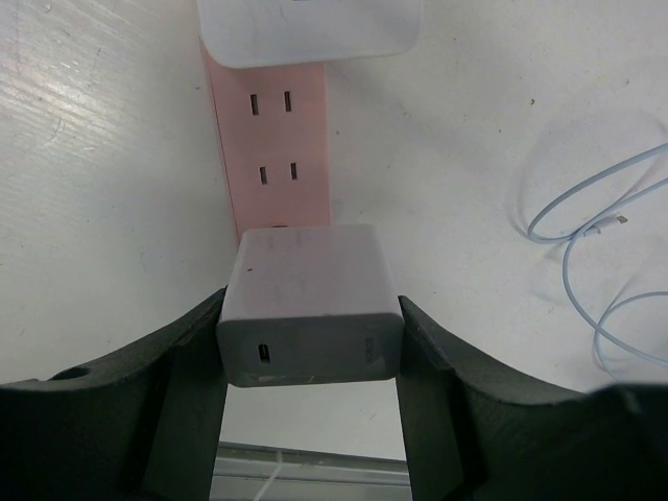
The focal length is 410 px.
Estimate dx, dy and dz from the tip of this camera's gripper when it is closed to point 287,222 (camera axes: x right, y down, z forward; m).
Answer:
(-0.014, -0.031, 0.030)

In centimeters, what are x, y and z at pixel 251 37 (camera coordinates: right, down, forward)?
(-1.8, -4.9, 9.2)

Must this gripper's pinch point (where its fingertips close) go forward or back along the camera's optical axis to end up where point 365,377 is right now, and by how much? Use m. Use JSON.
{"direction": "back", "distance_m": 0.023}

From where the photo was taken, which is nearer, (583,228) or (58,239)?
(58,239)

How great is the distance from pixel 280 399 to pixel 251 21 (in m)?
0.236

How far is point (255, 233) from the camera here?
15.8cm

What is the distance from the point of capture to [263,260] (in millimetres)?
141

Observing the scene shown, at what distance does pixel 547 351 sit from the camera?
342 mm

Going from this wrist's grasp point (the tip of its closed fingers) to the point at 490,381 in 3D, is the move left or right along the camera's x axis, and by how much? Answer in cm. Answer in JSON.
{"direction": "right", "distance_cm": 3.4}

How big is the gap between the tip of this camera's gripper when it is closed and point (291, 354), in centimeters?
3.3

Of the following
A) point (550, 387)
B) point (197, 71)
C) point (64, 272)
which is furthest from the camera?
point (64, 272)

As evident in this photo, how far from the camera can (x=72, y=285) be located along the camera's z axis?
0.192 m

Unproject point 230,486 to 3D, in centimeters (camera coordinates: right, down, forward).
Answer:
(-7.6, 17.3, 29.9)

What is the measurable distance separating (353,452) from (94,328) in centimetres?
22.2

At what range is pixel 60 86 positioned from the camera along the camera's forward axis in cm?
15.3

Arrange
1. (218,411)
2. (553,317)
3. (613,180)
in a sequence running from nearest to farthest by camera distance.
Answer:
(218,411), (613,180), (553,317)

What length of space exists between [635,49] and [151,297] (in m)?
0.292

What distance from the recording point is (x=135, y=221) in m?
0.187

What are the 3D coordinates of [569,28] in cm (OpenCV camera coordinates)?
(12.0, -11.4, 20.5)

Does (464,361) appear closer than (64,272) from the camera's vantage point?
Yes

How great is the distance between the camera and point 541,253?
280 mm

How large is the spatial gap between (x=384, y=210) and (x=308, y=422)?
0.167 meters

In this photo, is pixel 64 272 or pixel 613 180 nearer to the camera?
pixel 64 272

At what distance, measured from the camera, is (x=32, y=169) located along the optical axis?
16.4 centimetres

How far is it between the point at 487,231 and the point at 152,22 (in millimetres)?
208

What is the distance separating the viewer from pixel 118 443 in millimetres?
64

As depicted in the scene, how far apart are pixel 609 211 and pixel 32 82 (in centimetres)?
33.1
